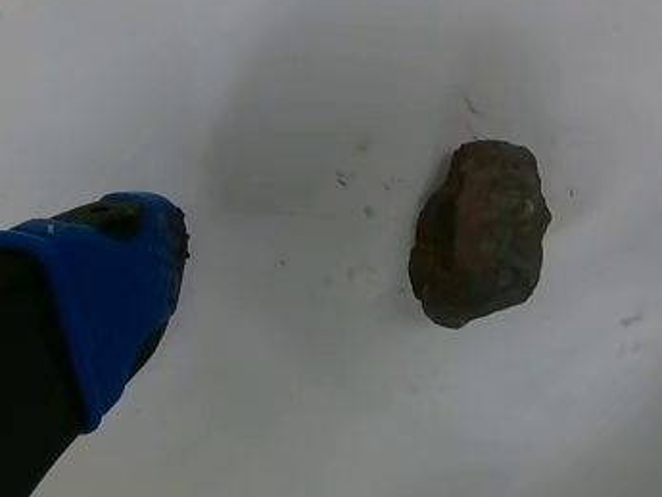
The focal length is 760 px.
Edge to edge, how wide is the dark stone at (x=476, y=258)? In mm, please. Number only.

20

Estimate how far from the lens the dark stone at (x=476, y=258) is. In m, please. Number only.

0.111

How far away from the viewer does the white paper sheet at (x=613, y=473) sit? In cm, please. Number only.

15.2

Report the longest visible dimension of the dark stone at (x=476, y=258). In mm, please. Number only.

29

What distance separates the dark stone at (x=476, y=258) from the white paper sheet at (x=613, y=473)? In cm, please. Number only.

6.9

